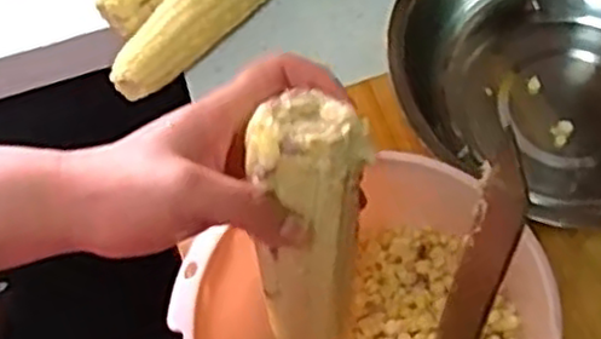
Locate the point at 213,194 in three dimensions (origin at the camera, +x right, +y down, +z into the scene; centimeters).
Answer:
(-3.7, 1.1, 35.9)

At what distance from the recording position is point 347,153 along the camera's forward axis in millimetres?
367

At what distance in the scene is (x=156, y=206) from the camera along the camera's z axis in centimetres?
36.2

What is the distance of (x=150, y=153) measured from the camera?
14.36 inches

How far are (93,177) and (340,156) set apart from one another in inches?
4.27

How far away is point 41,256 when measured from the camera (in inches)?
15.45

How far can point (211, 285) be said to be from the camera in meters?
0.488

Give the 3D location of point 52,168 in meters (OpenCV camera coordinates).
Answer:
(-0.109, 0.000, 0.370)

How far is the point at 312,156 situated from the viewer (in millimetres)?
356

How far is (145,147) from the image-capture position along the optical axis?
14.61 inches

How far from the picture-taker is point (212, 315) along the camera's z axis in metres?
0.496

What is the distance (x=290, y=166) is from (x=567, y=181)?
0.282 meters

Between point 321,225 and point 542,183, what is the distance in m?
0.246

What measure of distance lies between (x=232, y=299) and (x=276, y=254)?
0.121m

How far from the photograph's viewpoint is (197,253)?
488 millimetres

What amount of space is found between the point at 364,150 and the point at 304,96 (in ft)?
0.126

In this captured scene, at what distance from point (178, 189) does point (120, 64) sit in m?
0.310

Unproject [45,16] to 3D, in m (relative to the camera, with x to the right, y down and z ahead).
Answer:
(-0.221, -0.133, 0.736)
